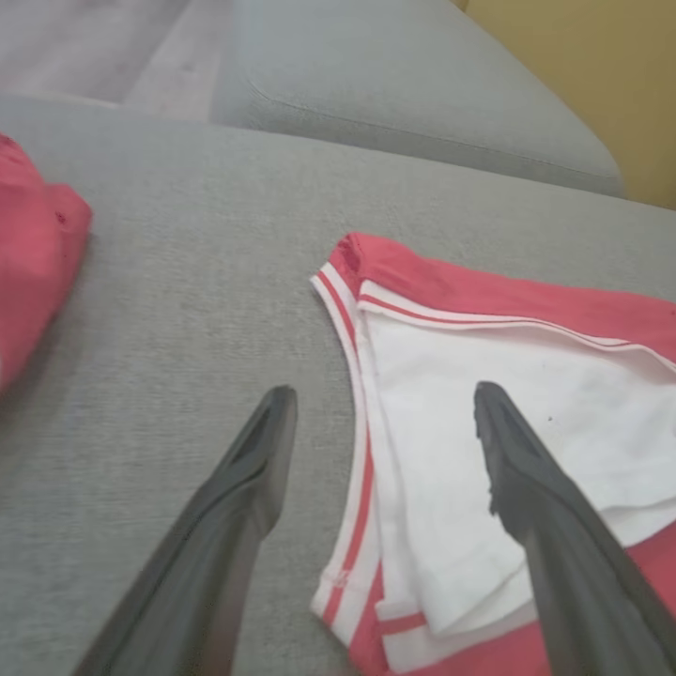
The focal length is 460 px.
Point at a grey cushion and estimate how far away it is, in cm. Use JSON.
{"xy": [372, 73], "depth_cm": 55.2}
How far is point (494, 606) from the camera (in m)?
0.131
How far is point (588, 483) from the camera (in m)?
0.165
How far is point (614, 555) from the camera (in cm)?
6.5
